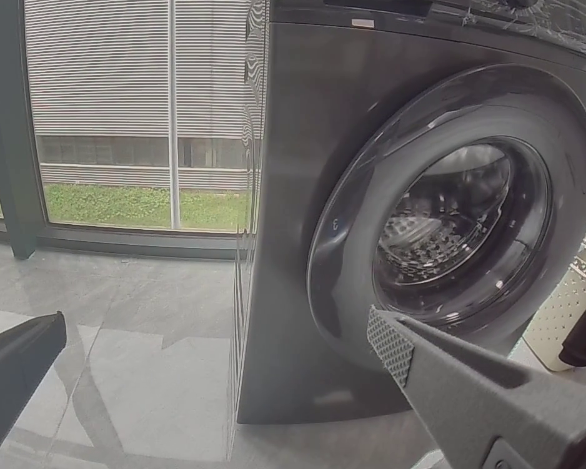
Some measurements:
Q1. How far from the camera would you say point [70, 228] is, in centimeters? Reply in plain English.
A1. Approximately 100.6 cm.

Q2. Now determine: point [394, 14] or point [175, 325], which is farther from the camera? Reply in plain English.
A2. I'd go with point [175, 325].

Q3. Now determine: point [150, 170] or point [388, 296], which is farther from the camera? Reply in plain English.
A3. That would be point [150, 170].

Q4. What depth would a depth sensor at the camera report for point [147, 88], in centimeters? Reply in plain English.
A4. Its depth is about 81.9 cm.

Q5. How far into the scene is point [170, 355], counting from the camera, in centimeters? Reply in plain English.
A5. That's 74.3 cm.

